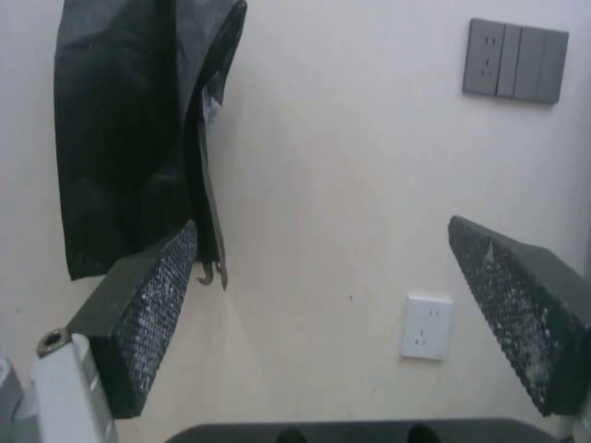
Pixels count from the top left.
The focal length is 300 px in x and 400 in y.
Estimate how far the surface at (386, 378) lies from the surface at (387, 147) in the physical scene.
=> 32.1 centimetres
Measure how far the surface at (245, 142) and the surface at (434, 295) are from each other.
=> 39.1 centimetres
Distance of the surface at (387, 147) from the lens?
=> 49.3 centimetres
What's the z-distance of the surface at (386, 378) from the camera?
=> 55.9 centimetres
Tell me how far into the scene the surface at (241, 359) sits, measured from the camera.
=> 53.6 centimetres
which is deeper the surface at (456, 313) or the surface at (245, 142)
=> the surface at (456, 313)
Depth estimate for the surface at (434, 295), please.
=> 54.1 centimetres
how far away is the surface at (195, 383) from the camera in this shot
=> 53.7 centimetres
